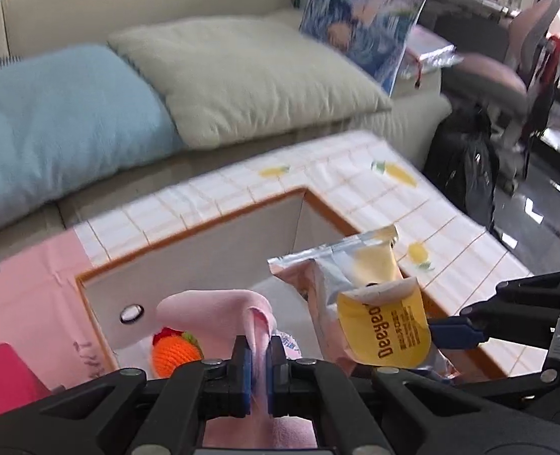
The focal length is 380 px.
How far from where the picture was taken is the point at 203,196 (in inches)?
19.32

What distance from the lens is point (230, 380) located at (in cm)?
9.5

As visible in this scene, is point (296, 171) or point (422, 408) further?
point (296, 171)

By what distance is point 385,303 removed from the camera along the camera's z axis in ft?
0.63

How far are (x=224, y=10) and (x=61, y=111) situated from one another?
2.929 feet

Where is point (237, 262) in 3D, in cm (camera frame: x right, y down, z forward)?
(-4.0, 3.3, 35.0)

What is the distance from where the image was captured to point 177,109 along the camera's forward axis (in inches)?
20.42

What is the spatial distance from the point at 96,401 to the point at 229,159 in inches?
21.14

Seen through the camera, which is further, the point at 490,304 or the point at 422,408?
the point at 490,304

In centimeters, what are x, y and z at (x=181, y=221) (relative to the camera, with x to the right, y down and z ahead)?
(-12.1, -0.9, 44.9)

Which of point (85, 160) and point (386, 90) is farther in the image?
point (386, 90)

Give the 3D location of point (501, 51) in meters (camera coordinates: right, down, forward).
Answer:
(1.135, -0.923, 1.522)

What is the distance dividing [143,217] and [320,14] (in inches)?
28.64

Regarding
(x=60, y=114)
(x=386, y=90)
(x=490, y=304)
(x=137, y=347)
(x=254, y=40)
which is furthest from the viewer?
(x=386, y=90)

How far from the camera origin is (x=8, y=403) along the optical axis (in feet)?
0.53

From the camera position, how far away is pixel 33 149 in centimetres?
39.7

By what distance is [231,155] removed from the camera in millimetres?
588

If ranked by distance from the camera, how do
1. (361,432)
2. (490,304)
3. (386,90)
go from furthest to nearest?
(386,90)
(490,304)
(361,432)

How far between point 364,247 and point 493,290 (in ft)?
1.04

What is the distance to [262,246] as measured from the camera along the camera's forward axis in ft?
1.17

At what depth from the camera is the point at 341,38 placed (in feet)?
2.70

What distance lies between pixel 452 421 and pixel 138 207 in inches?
18.43

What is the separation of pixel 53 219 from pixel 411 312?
497 millimetres
